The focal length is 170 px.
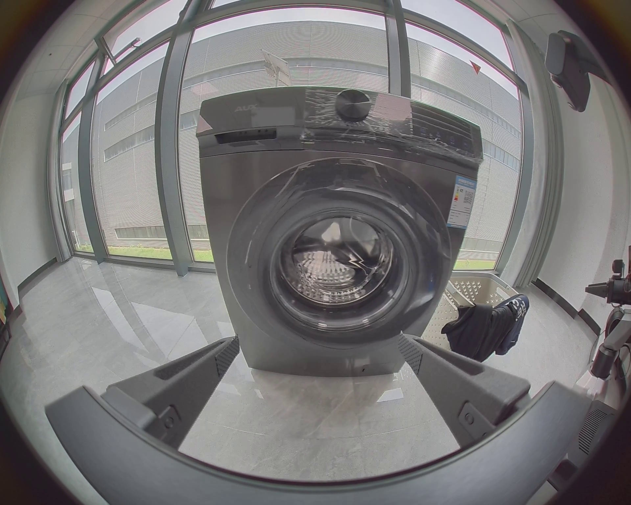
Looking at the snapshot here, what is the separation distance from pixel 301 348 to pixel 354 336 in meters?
0.15

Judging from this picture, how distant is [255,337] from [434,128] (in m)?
0.67

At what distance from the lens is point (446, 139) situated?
0.760 ft

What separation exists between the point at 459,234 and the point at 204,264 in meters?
1.51

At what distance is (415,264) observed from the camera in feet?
1.06

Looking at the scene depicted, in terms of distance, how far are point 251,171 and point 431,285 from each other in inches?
17.06

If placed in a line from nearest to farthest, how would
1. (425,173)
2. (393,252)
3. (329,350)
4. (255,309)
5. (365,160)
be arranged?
(365,160)
(425,173)
(393,252)
(255,309)
(329,350)

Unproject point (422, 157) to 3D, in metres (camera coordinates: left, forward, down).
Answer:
(-0.195, 0.254, -0.172)

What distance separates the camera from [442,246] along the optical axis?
28.6 cm

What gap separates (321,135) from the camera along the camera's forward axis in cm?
25.0

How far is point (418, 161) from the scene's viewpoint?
25.9 centimetres

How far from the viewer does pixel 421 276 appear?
0.33 metres

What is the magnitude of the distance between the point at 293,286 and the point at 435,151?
0.46m

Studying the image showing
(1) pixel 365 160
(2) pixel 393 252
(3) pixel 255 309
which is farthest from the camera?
(3) pixel 255 309

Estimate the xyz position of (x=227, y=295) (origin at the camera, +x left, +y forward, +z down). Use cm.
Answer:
(22.6, 40.6, 11.2)

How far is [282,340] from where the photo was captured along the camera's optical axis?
41.9 cm

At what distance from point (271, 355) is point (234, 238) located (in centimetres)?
41.5

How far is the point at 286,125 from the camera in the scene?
0.24m

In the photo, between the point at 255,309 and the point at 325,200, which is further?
the point at 255,309

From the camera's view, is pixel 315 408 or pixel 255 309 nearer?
pixel 255 309

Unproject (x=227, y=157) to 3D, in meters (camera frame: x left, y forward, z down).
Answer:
(0.161, 0.272, -0.177)

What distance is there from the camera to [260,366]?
546mm

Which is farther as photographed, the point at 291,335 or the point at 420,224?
the point at 291,335
